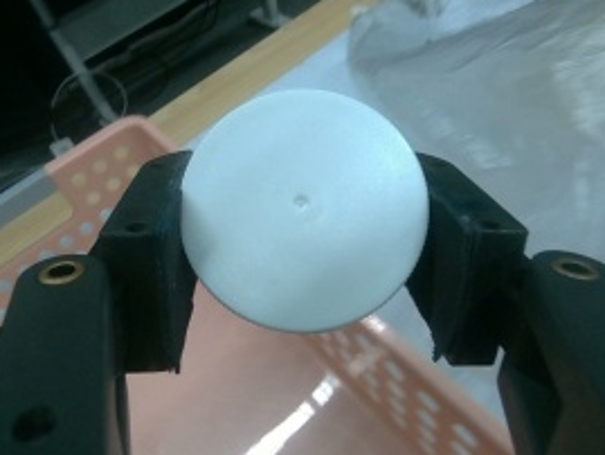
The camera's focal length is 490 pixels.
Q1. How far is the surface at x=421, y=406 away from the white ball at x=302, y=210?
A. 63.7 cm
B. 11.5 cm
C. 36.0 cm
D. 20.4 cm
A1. B

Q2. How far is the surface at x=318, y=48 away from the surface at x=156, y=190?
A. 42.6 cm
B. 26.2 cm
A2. A

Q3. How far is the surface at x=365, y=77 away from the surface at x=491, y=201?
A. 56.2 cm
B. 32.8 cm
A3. B

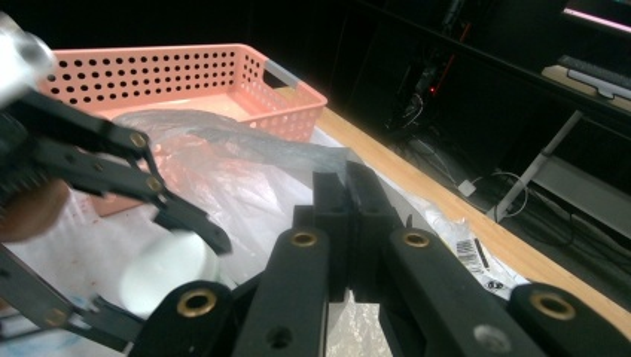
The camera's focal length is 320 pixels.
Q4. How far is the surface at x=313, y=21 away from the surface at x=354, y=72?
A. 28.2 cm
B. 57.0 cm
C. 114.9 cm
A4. A

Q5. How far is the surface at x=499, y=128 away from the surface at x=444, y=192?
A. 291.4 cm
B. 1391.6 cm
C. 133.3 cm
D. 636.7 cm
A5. C

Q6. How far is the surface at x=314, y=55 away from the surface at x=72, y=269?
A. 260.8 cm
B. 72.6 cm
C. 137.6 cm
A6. C

